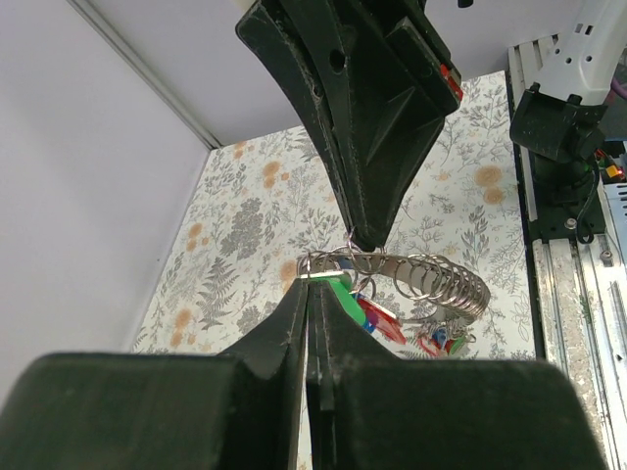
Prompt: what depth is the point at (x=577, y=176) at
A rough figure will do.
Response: 19 inches

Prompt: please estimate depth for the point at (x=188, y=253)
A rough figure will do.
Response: 33 inches

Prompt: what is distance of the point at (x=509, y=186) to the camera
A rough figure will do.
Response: 22 inches

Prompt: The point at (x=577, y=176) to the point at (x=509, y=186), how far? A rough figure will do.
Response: 4 inches

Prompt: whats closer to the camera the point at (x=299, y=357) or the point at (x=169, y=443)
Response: the point at (x=169, y=443)

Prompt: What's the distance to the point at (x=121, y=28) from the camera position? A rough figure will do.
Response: 31 inches

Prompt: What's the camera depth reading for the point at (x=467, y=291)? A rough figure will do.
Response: 7 inches

